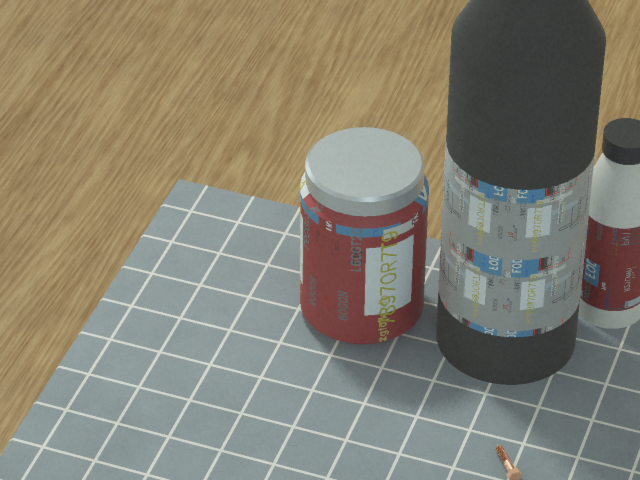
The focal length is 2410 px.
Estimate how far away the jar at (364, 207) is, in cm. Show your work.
Real size ≈ 13.5 cm
Edge pixels: (364, 127), (364, 343)
Apparent size = 343 − 127 = 216 px
Distance = focal length × real size / apparent size = 2410 × 13.5 / 216 = 150.6 cm
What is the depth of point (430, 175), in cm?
270.4
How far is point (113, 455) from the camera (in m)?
1.438
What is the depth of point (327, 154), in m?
1.467
